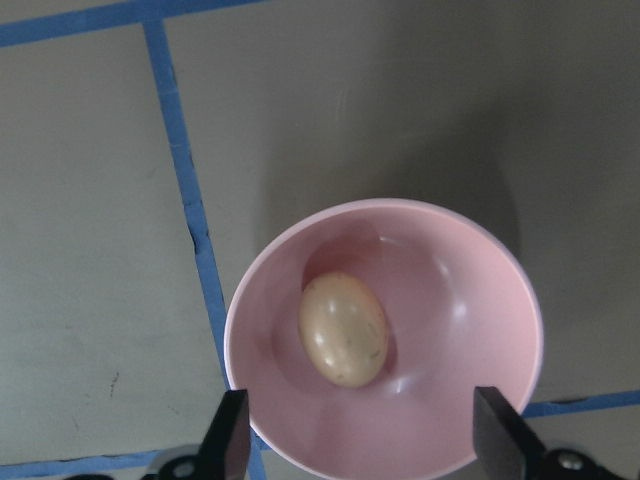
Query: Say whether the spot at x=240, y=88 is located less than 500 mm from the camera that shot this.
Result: Yes
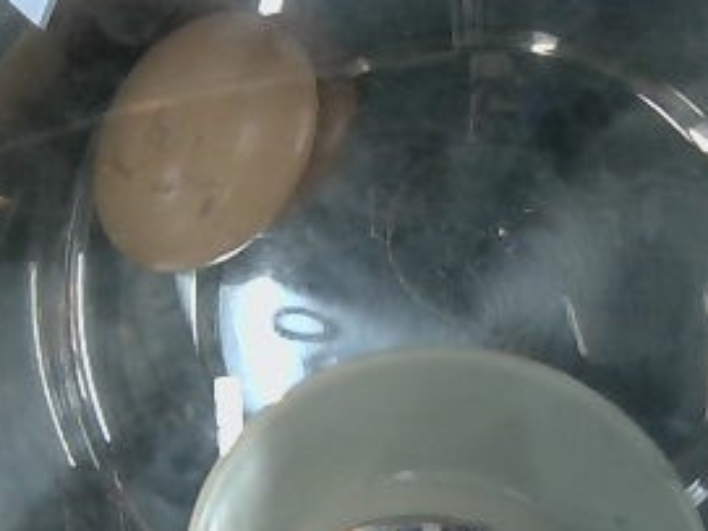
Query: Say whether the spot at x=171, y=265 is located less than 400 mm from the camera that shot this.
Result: Yes
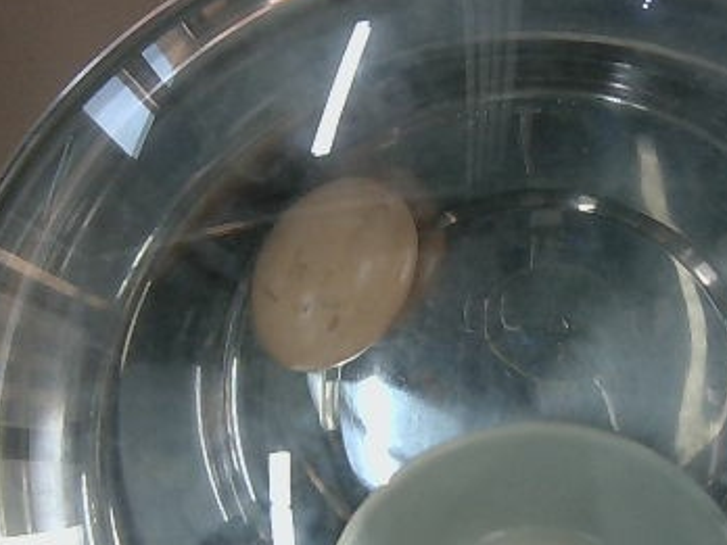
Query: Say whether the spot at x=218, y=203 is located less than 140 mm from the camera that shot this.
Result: No
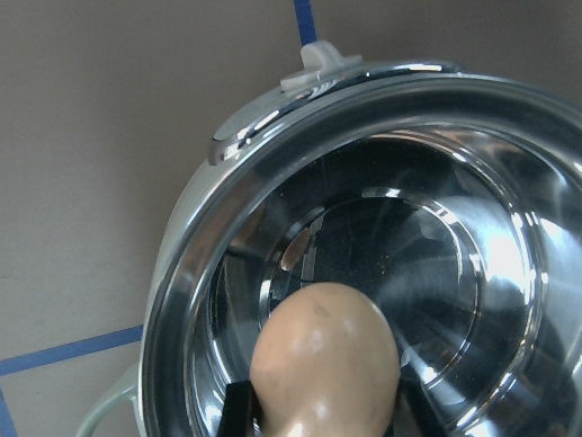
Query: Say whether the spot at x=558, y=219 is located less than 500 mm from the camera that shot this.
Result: Yes
